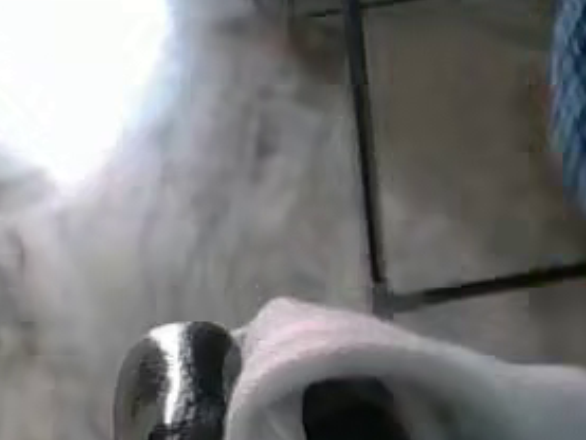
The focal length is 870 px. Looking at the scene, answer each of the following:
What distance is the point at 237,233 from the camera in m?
1.071

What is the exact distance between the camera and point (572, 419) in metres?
0.086

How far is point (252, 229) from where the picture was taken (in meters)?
1.076

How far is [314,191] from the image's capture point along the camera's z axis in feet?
3.679

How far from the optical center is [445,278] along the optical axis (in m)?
0.992

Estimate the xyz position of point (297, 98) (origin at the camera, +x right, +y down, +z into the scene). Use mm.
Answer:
(3, -173, 1278)

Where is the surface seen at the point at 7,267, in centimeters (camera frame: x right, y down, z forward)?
(-35.7, 5.8, 104.6)

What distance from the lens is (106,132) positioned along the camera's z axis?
124.6 cm

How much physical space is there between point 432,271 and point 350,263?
0.309ft

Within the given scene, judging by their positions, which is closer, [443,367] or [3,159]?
[443,367]

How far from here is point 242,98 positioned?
1.287 metres

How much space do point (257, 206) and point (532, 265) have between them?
1.110 ft

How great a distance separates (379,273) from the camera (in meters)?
0.899

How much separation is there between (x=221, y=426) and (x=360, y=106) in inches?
30.57

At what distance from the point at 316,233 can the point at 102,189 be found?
302 millimetres

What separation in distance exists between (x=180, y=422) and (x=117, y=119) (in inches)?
48.65

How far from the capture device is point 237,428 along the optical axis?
0.065m

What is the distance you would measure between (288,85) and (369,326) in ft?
4.068

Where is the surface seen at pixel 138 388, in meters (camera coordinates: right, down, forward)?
(-0.014, 0.015, 0.076)
